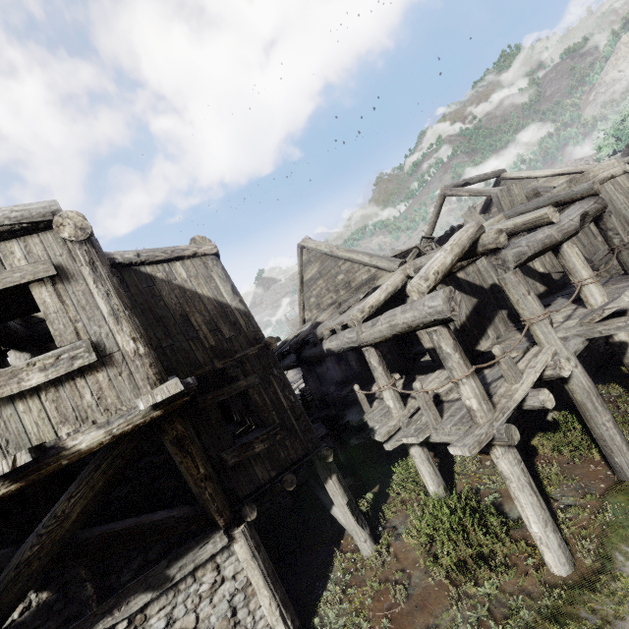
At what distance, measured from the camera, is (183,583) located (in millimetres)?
5531

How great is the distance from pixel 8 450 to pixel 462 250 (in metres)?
7.60

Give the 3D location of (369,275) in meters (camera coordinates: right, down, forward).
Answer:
(1.78, -1.27, 10.25)

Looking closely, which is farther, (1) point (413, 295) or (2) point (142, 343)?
(1) point (413, 295)

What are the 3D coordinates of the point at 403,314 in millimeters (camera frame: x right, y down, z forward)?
(1740, 10, 6152)

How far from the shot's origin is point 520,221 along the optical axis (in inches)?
315

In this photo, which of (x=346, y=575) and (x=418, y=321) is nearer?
(x=418, y=321)

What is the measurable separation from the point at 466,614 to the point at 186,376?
6.42 m

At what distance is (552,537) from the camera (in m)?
5.07

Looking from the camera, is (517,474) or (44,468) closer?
(44,468)

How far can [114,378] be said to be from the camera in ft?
13.2

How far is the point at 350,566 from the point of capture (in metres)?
7.28

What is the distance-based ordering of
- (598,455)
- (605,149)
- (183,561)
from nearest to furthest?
(183,561)
(598,455)
(605,149)

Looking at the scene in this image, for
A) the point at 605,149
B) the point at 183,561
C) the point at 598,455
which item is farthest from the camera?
the point at 605,149

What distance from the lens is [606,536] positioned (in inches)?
207

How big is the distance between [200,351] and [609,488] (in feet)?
27.7

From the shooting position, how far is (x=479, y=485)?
24.9 feet

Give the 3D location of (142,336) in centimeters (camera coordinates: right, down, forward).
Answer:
(-236, 30, 433)

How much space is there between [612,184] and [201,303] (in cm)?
1792

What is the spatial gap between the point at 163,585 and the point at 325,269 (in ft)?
32.4

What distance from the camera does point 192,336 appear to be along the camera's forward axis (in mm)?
6703

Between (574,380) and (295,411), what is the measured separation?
18.6 feet

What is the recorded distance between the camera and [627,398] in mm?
8000
